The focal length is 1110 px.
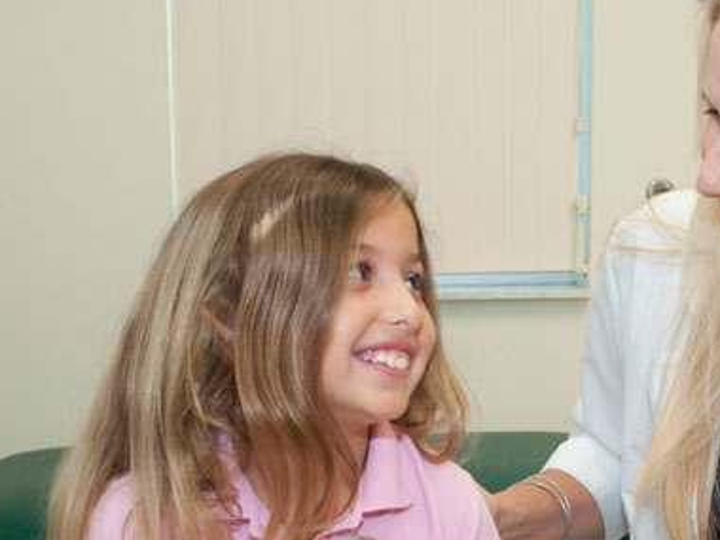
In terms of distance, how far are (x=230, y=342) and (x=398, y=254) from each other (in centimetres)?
18

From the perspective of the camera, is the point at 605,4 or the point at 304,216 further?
the point at 605,4

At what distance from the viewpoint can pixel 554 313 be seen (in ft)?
9.67

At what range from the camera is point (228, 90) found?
288 cm

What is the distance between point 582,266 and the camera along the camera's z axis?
2.91 m

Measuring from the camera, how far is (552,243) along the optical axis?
292cm

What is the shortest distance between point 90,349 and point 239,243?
1.97 m

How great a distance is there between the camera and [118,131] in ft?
9.50

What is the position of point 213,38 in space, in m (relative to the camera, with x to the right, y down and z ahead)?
(-0.35, -0.57, 2.85)

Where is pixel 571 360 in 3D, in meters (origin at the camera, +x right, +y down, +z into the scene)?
(0.58, 0.25, 2.97)

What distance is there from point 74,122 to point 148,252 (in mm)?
364

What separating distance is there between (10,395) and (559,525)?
200cm

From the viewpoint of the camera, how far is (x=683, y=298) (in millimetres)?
1219

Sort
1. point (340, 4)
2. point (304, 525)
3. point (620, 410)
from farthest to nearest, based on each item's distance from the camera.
point (340, 4) → point (620, 410) → point (304, 525)

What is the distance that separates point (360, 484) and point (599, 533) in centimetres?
43

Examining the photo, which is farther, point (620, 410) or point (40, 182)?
point (40, 182)

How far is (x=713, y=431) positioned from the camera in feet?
3.64

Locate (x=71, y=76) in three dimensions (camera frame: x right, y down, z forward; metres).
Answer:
(-0.70, -0.47, 2.88)

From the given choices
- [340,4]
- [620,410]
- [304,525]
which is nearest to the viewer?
[304,525]

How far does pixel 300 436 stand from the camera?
1057 mm

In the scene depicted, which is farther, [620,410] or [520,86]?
[520,86]

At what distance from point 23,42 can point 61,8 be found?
13 cm

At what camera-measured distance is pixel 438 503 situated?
111cm
